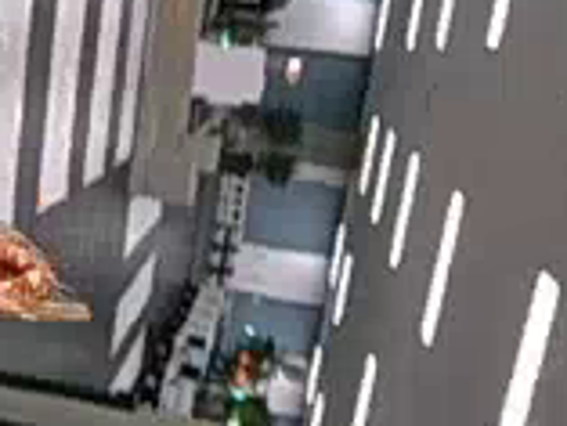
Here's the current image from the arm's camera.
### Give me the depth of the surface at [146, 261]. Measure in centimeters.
833.9 centimeters

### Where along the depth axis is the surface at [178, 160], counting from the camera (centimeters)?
696.5 centimeters

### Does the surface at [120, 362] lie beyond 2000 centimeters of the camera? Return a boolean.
False

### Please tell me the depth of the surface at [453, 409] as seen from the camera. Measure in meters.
5.631 meters

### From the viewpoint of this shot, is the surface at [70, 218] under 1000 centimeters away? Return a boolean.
True

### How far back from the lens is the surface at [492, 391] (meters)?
4.866 meters

